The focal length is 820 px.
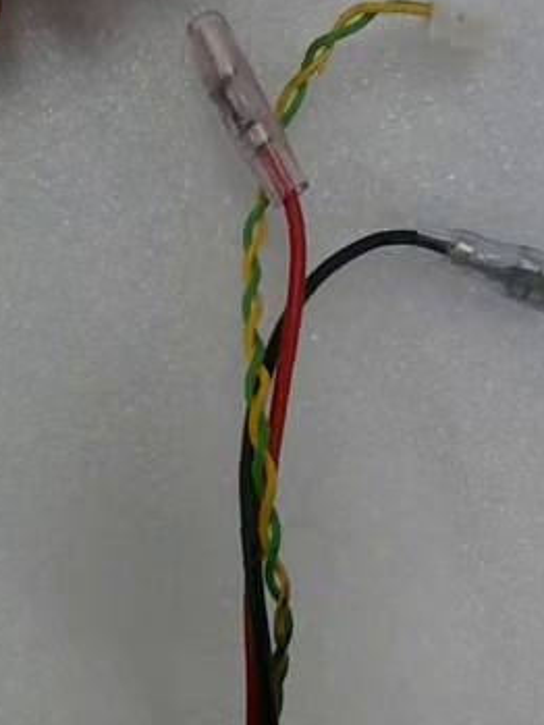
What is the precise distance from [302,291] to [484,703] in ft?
0.24

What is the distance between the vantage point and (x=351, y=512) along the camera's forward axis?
12.2 cm

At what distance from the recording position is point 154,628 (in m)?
0.13

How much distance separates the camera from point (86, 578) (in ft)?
0.41

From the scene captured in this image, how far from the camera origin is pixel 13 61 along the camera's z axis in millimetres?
111

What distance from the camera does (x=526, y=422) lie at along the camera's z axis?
0.12 m

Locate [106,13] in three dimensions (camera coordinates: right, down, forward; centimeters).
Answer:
(-2.1, -4.4, 11.0)

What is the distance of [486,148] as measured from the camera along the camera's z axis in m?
0.11

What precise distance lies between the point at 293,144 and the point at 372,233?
1.6 centimetres

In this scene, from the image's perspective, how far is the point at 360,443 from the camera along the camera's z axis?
0.395ft

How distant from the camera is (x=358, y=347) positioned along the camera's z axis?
0.387 ft

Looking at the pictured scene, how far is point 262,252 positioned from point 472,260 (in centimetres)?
2.9

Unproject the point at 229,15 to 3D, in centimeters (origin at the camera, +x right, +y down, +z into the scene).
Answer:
(-0.5, -4.4, 11.0)

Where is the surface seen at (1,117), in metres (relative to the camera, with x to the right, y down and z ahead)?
(-0.036, -0.032, 0.113)

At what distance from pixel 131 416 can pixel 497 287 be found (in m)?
0.06

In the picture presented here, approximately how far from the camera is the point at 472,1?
110 millimetres

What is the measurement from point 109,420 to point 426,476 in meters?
0.05

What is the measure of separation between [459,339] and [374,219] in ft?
0.07
